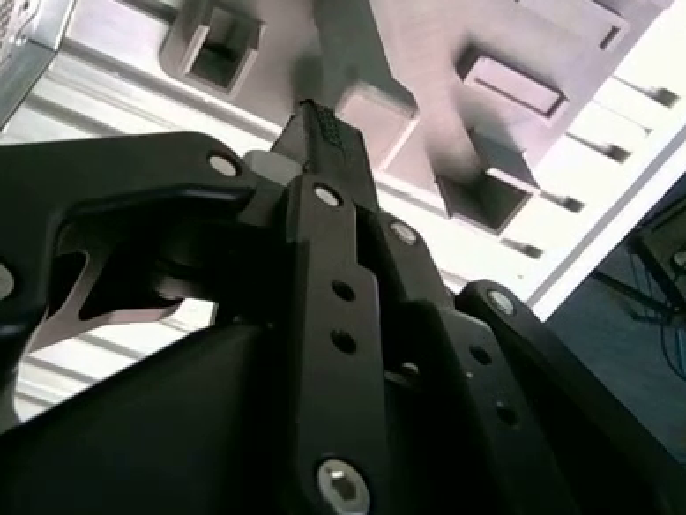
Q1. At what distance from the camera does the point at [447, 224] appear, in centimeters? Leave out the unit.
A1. 44

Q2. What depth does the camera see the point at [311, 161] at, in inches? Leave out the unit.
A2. 6

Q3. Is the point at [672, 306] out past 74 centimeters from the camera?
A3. Yes

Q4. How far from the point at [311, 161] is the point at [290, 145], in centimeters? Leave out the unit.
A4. 2

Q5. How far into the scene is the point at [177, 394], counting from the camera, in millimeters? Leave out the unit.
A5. 78

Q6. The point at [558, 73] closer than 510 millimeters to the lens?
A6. Yes

